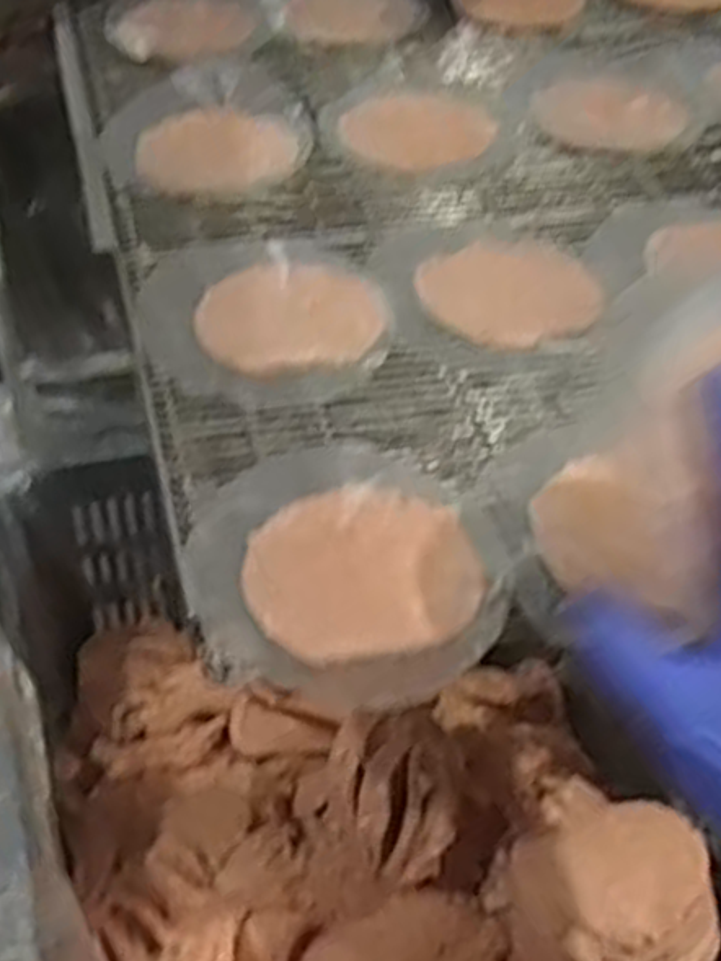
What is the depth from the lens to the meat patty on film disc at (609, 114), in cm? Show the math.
Opposite edges: (530, 105), (689, 120)
Real span across the view ≈ 9.5 cm
Span in the image = √((689 − 530)² + (120 − 105)²) = 160 px
Focal length ≈ 1180 px
Distance from the camera = focal length × real span ÷ span in the image = 1180 × 9.5 ÷ 160 = 70.1 cm
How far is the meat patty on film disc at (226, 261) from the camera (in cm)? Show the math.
Opposite edges: (136, 330), (391, 314)
Real span across the view ≈ 12.5 cm
Span in the image = √((391 − 136)² + (330 − 314)²) = 256 px
Distance from the camera = focal length × real span ÷ span in the image = 1180 × 12.5 ÷ 256 = 57.6 cm
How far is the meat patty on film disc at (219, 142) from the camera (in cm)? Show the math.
Opposite edges: (100, 135), (312, 135)
Real span across the view ≈ 12.2 cm
Span in the image = 312 − 100 = 212 px
Distance from the camera = focal length × real span ÷ span in the image = 1180 × 12.2 ÷ 212 = 67.9 cm
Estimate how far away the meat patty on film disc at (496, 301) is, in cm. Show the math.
Opposite edges: (414, 289), (603, 295)
Real span across the view ≈ 9.4 cm
Span in the image = √((603 − 414)² + (295 − 289)²) = 189 px
Distance from the camera = focal length × real span ÷ span in the image = 1180 × 9.4 ÷ 189 = 58.7 cm
